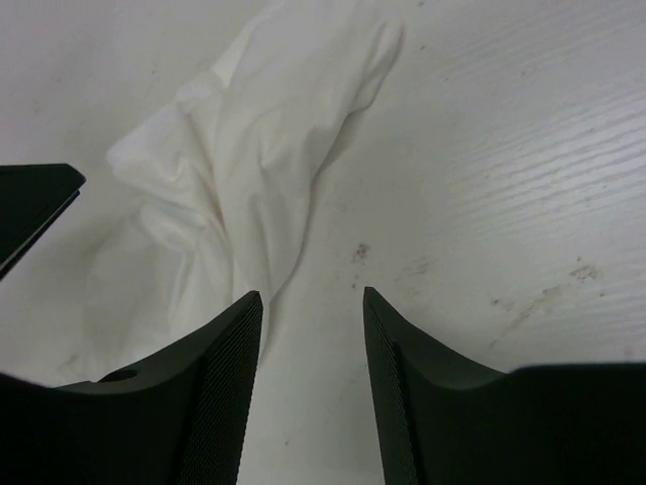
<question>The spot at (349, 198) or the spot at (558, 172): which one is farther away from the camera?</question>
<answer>The spot at (349, 198).</answer>
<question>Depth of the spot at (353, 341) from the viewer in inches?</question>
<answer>Approx. 8.1 in.</answer>
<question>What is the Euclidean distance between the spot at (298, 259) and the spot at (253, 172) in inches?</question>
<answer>Approx. 2.1 in.</answer>
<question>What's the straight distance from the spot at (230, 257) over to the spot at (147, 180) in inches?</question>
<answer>Approx. 2.5 in.</answer>
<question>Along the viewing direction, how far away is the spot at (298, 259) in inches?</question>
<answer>Approx. 8.8 in.</answer>
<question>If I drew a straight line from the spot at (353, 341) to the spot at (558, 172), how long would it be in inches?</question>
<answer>Approx. 4.8 in.</answer>
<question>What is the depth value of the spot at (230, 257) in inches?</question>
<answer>Approx. 9.5 in.</answer>
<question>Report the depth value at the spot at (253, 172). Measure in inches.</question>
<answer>Approx. 8.5 in.</answer>
